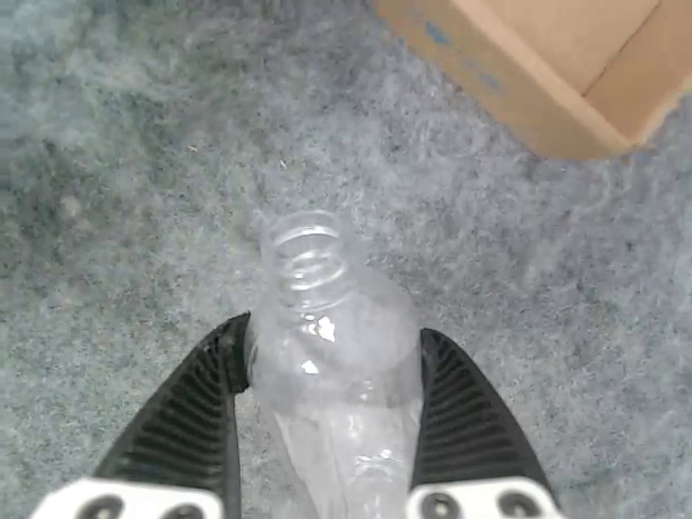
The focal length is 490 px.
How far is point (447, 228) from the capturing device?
189 mm

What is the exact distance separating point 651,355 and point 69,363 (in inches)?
9.27

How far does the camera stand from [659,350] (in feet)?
0.673

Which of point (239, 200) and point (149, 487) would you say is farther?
point (239, 200)

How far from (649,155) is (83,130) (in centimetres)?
20.9

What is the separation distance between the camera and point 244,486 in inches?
8.08

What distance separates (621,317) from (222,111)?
0.176 meters

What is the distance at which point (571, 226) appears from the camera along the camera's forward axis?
191mm

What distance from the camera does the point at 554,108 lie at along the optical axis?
13.8cm

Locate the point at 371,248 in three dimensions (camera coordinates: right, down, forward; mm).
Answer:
(6, -5, 189)

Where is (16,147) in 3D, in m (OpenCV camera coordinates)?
(-0.120, -0.040, 0.173)

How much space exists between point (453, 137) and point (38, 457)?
20.8cm

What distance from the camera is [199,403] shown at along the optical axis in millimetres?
101

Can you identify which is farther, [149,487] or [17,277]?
[17,277]

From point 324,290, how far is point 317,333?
0.039 feet

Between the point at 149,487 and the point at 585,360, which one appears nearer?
the point at 149,487

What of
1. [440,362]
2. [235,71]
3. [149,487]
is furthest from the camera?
[235,71]

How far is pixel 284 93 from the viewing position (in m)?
0.175

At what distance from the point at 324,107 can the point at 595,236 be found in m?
0.116

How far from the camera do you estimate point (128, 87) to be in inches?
6.74

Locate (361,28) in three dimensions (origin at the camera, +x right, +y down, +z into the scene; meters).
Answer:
(0.002, -0.081, 0.172)

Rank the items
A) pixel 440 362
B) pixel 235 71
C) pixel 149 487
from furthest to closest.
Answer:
pixel 235 71 → pixel 440 362 → pixel 149 487

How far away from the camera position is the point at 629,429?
0.696 feet
